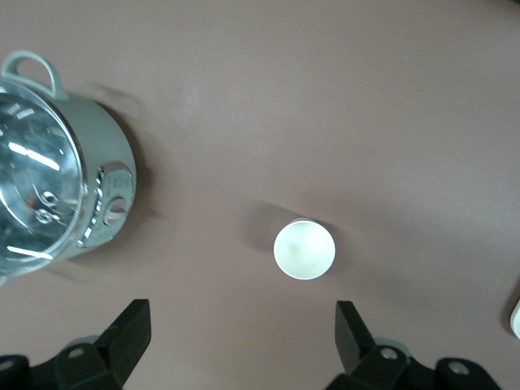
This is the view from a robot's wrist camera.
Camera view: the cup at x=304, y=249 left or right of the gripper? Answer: Easy: right.
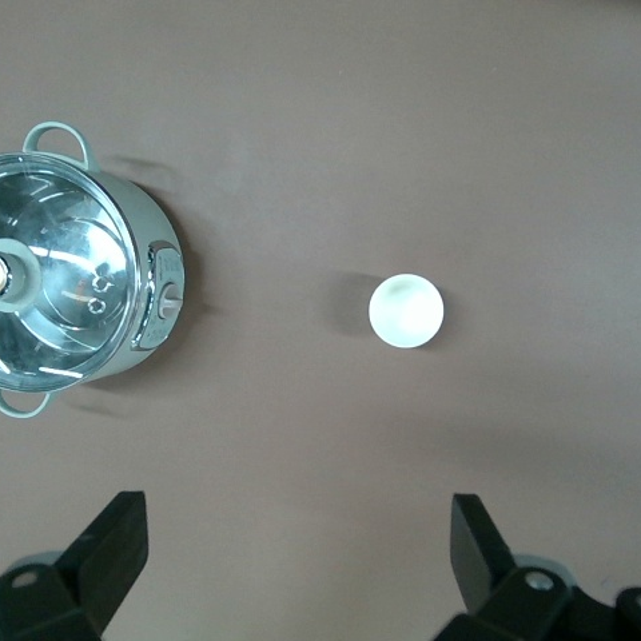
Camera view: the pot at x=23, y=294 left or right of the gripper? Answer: Easy: left.
